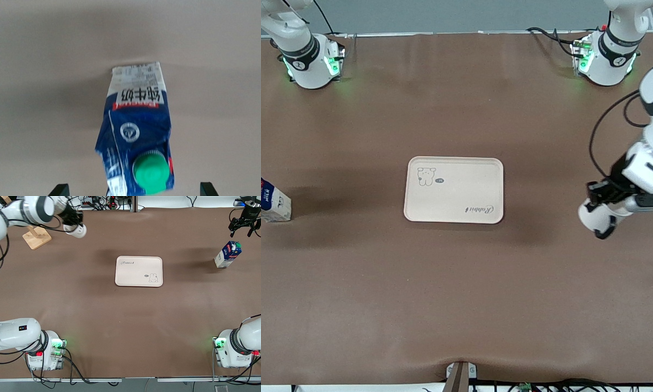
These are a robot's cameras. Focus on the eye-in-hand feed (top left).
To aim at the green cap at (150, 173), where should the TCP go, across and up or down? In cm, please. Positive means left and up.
(-1.2, 0.1)
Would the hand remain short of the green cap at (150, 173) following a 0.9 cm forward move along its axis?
yes
